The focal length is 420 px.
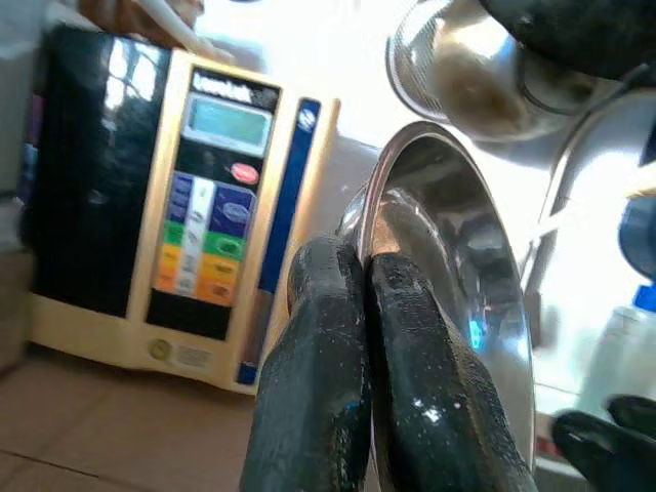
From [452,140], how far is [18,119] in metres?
0.316

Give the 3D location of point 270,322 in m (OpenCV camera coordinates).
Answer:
(-0.052, 0.064, 0.352)

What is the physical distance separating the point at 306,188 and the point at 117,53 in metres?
0.178

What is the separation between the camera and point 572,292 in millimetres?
520

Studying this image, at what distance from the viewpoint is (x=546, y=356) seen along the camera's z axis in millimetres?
529

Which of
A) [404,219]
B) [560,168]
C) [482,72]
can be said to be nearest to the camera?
[404,219]

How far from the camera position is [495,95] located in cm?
38.8

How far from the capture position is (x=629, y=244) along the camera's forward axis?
0.500m

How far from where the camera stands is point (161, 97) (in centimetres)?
32.0

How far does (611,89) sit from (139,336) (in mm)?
483

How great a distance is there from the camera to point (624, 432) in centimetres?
16.7

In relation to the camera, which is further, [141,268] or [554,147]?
[554,147]

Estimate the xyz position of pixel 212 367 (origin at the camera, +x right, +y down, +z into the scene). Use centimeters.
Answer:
(-10.1, 10.3, 35.4)

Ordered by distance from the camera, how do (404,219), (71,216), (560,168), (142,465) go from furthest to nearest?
(560,168) > (71,216) > (142,465) > (404,219)

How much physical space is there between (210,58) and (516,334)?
29.1 centimetres

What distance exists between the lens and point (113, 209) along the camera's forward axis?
0.331 metres

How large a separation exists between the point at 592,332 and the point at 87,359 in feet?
1.845

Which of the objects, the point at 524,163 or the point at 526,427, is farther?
the point at 524,163

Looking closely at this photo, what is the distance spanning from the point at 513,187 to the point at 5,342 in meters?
0.520

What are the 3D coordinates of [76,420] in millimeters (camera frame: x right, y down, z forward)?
(-191, 130, 308)

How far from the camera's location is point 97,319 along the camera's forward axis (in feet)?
1.124

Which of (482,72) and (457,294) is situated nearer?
(457,294)

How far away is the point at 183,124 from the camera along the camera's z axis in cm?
32.3
